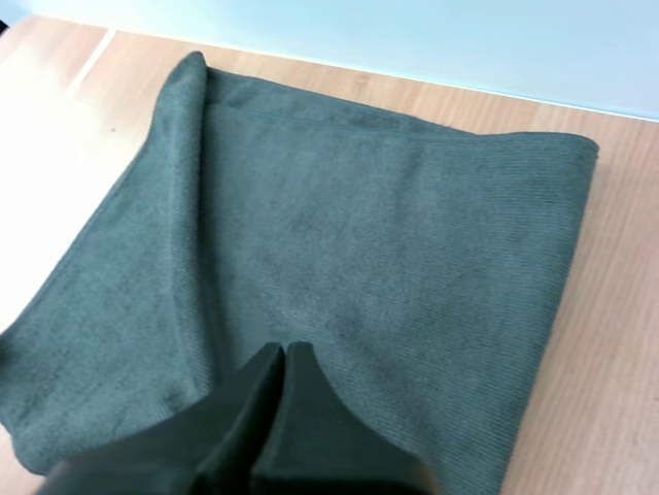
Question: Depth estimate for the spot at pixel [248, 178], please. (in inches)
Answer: 12.2 inches

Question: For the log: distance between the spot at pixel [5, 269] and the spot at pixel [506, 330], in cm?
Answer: 43.2 centimeters

